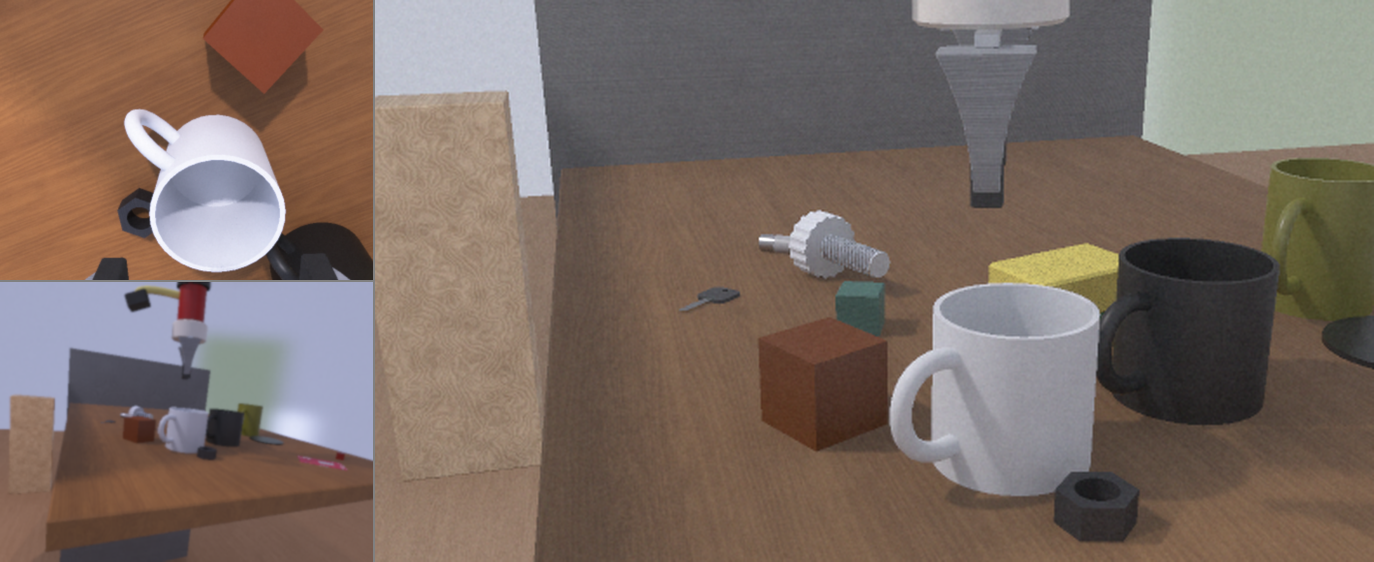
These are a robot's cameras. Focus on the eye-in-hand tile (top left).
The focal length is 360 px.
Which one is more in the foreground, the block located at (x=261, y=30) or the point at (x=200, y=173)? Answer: block located at (x=261, y=30)
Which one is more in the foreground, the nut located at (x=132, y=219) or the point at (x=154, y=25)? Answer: point at (x=154, y=25)
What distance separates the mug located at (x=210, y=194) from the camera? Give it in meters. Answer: 0.288
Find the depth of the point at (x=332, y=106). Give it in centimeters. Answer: 26.2
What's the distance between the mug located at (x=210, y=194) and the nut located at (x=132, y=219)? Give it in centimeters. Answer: 6.7
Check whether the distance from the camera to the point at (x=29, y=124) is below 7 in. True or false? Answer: false
